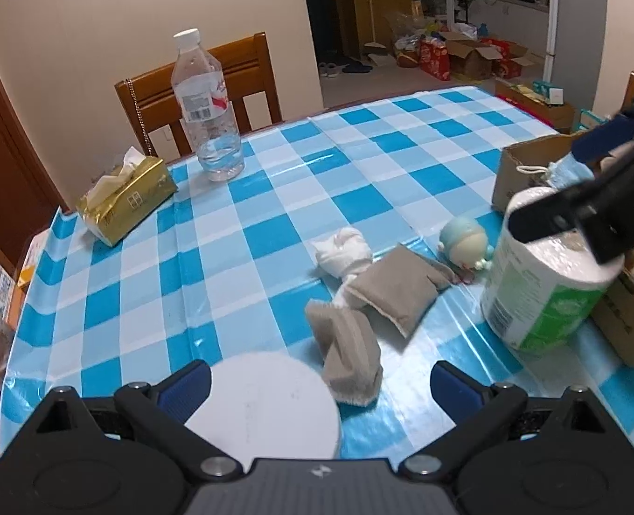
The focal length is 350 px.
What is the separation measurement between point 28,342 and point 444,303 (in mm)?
452

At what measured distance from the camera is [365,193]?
1.316 feet

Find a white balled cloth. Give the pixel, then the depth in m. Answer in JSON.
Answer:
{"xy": [343, 252], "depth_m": 0.299}

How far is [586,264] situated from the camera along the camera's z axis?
6.92 inches

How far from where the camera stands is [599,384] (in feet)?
0.66

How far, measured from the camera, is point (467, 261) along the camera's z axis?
0.939ft

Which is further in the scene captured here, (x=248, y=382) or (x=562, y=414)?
(x=248, y=382)

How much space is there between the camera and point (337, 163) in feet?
1.50

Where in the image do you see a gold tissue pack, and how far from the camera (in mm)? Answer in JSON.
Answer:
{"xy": [126, 198], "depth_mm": 405}

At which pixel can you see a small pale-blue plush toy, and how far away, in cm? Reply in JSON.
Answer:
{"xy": [462, 243], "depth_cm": 28.3}

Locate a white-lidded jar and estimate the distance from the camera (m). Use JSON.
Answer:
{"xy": [268, 407], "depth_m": 0.177}

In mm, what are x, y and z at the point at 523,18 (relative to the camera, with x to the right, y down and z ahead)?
(2384, -2859, 2805)

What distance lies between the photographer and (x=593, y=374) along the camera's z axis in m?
0.21

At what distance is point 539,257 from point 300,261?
0.723 feet

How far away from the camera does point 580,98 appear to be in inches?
57.09

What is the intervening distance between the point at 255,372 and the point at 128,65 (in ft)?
6.21

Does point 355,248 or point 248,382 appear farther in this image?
point 355,248

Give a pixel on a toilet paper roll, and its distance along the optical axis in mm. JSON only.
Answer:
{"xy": [544, 294], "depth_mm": 192}

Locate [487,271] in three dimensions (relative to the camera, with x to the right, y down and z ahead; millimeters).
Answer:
(160, 12, 299)

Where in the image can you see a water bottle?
[205, 112]

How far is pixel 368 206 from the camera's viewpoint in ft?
1.26

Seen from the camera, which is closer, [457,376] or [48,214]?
[457,376]

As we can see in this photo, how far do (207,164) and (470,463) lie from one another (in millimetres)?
464
